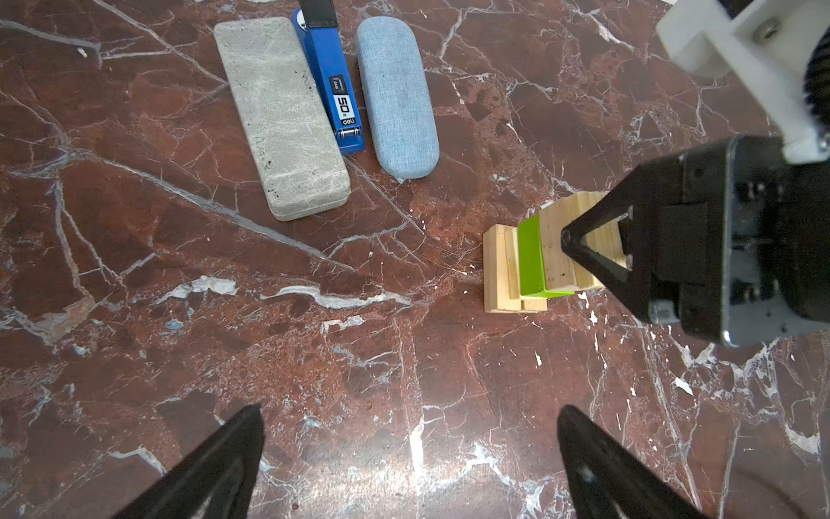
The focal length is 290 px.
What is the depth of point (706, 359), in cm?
34.7
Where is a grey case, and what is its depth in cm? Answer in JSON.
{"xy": [283, 117], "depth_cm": 24.0}
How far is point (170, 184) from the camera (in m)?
0.240
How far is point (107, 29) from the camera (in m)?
0.253
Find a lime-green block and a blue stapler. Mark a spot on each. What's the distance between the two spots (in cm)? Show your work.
Lime-green block: pixel (532, 258), depth ≈ 23.9 cm
Blue stapler: pixel (334, 90), depth ≈ 25.0 cm
Gap in the image plane ≈ 21.4 cm
Depth gap = 25.0 - 23.9 = 1.1 cm
Straight-line distance = sqrt(gap in the image plane^2 + depth gap^2) = sqrt(21.4^2 + 1.1^2) = 21.4 cm
